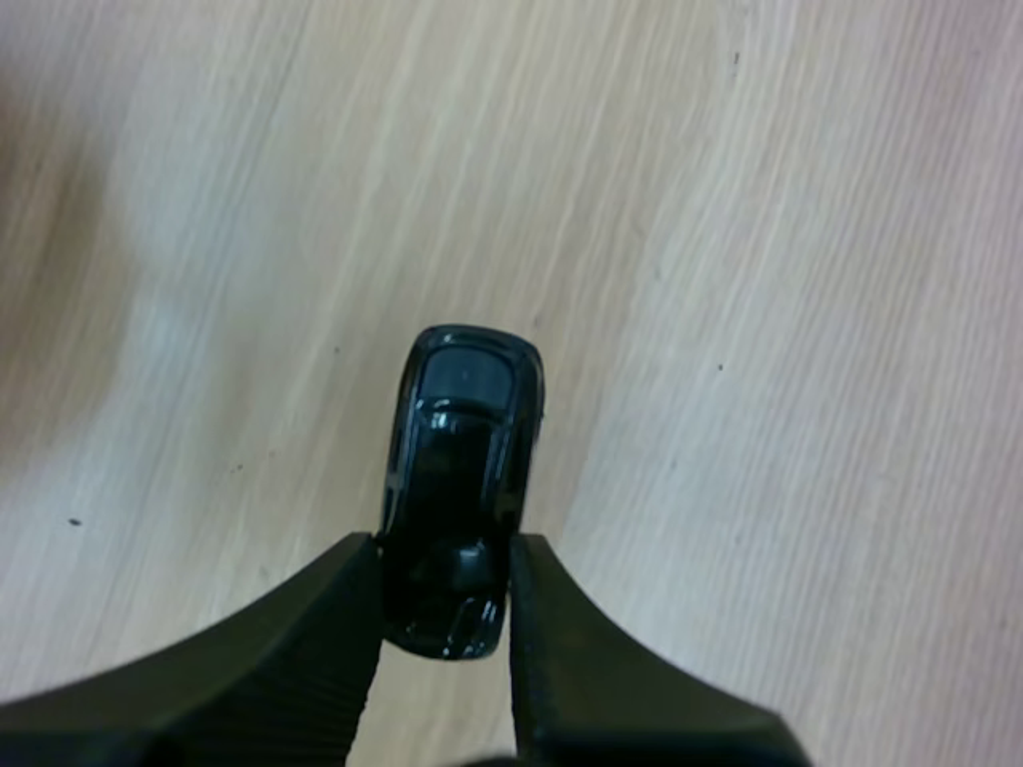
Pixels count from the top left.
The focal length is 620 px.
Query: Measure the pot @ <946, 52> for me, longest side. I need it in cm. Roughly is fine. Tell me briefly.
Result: I don't see a pot.
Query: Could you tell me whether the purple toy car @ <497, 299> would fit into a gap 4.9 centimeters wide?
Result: I don't see a purple toy car.
